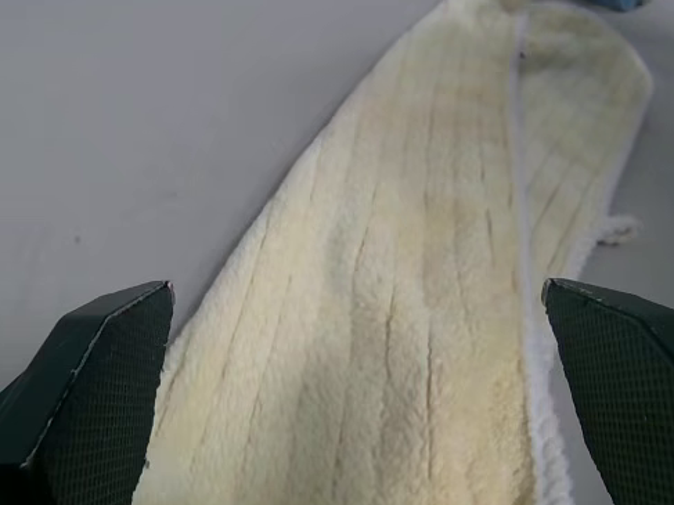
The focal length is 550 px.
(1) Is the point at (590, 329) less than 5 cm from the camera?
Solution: no
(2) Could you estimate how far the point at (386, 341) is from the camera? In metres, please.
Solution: 0.182 m
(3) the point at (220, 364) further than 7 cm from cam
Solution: yes
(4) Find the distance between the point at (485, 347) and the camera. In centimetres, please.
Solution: 18.3 cm
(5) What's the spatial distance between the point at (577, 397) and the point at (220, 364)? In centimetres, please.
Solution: 10.6 cm
